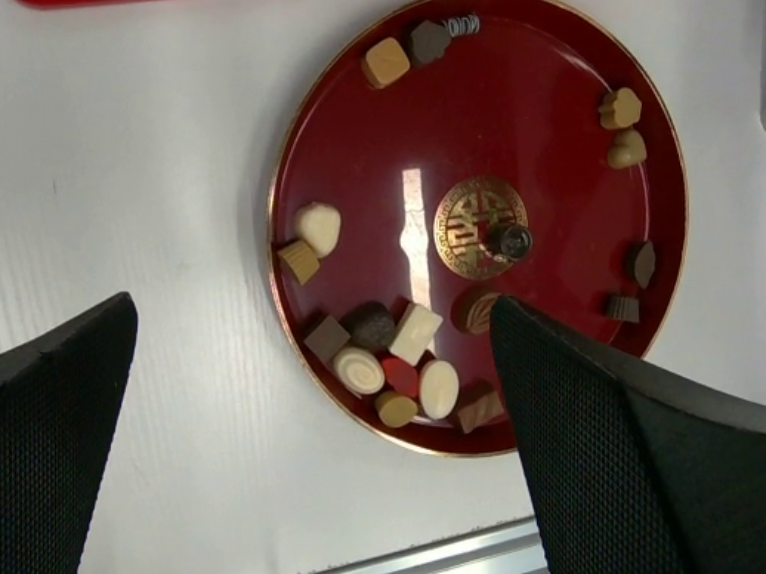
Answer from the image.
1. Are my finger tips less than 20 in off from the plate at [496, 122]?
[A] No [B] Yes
[B]
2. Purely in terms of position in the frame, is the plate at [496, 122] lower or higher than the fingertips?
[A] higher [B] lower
[A]
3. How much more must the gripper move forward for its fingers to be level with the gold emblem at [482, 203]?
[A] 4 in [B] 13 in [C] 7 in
[C]
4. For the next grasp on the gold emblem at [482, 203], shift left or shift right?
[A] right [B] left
[A]
